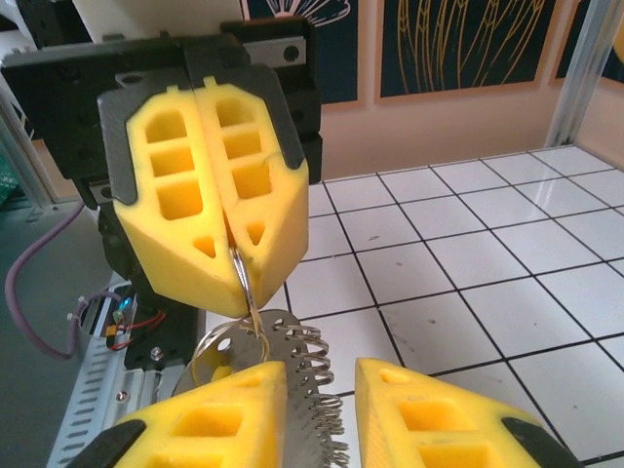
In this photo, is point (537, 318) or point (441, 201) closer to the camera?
point (537, 318)

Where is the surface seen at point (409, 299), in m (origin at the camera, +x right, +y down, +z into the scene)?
(0.116, 0.073, 0.453)

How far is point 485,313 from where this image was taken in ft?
1.41

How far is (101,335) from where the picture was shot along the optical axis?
0.44 metres

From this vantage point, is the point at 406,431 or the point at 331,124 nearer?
the point at 406,431

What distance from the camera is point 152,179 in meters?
0.10

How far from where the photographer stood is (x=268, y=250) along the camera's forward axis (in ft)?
0.31

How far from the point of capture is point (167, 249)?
91 mm

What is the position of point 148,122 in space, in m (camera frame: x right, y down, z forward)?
(-0.044, -0.031, 0.103)

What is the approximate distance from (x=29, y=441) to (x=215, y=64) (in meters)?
0.40

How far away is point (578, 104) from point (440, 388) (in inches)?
35.19

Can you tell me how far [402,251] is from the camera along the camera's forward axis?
52.3 cm

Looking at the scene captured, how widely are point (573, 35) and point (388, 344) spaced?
0.69m

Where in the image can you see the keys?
(322, 379)

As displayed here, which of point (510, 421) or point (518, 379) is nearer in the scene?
point (510, 421)

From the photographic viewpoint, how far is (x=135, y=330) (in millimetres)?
425

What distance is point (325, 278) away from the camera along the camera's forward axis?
19.30 inches

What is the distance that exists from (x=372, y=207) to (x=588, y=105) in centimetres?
50.9
